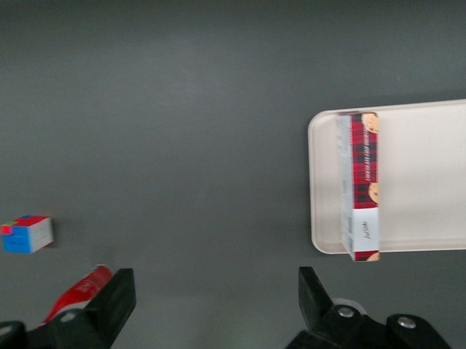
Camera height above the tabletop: 51.7cm
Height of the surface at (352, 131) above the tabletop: 8.8cm
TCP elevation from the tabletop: 36.9cm
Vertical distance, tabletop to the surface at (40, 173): 0.0cm
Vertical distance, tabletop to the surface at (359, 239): 8.6cm
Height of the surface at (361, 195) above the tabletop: 8.8cm
